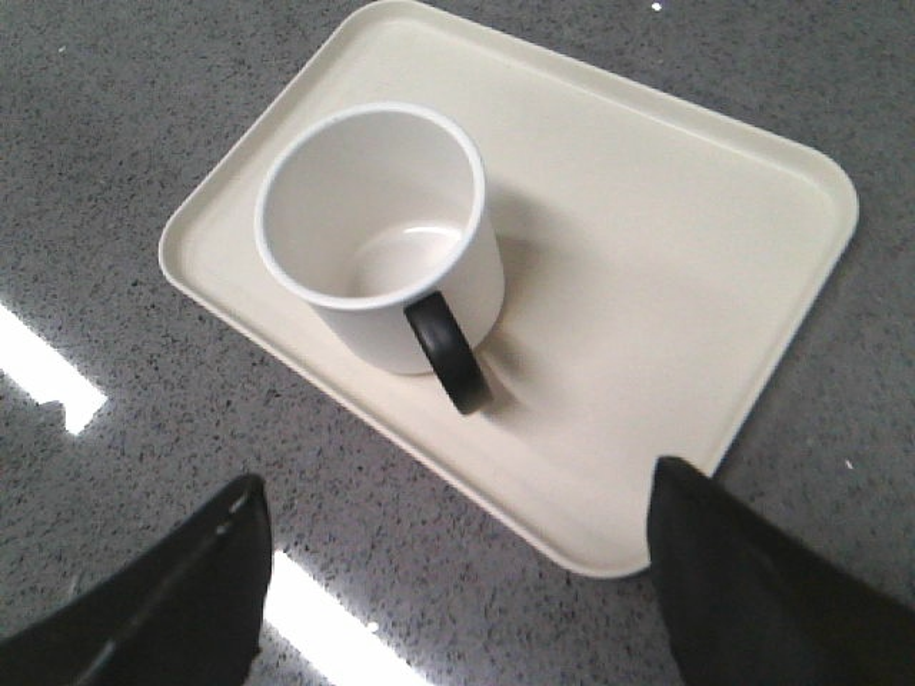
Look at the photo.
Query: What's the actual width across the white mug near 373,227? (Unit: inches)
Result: Looks like 4.5 in.
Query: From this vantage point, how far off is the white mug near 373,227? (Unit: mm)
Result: Somewhere near 352 mm.
